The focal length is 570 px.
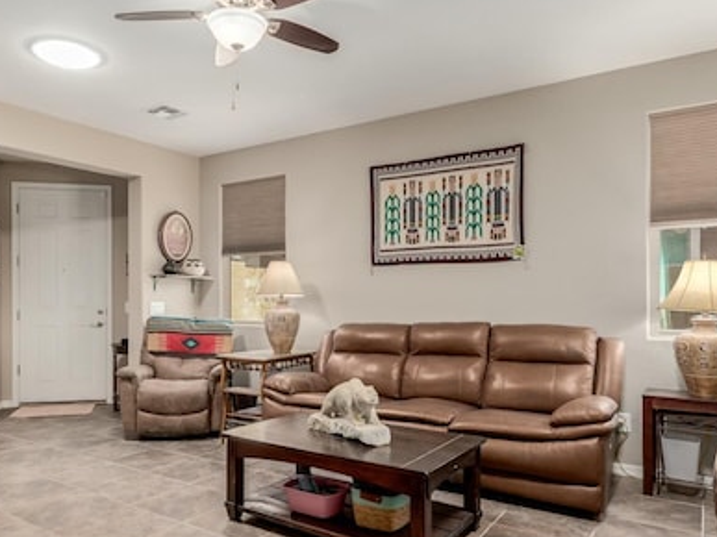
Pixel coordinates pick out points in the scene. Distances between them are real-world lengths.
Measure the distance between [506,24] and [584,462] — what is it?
7.83 feet

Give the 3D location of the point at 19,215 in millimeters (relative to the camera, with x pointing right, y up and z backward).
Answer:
(-3672, 565, -6007)

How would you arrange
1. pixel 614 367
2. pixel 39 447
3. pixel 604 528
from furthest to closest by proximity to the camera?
pixel 39 447, pixel 614 367, pixel 604 528

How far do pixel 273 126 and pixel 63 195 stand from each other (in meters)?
2.78

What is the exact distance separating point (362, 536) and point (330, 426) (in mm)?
542

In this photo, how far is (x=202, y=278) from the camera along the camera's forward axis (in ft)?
18.8

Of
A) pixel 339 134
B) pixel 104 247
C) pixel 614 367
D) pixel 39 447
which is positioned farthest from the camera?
pixel 104 247

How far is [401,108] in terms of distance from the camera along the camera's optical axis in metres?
4.63

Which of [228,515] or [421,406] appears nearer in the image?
[228,515]

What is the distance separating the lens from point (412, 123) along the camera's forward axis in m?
4.74

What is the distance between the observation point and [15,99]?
4210 mm

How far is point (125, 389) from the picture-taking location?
4632 millimetres

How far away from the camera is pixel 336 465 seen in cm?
252

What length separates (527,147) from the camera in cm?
424

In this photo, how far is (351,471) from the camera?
247 cm

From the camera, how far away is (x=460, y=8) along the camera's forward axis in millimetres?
3070

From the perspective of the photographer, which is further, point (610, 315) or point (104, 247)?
point (104, 247)

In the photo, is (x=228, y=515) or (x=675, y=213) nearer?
(x=228, y=515)

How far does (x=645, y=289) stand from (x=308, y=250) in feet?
9.02

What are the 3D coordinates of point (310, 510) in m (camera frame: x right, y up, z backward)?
(-0.24, -1.20, -2.76)

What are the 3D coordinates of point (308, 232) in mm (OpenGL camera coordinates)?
(-471, 323, -5245)

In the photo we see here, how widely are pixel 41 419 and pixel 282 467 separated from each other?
2.91 meters

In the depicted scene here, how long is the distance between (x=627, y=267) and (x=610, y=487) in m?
1.43
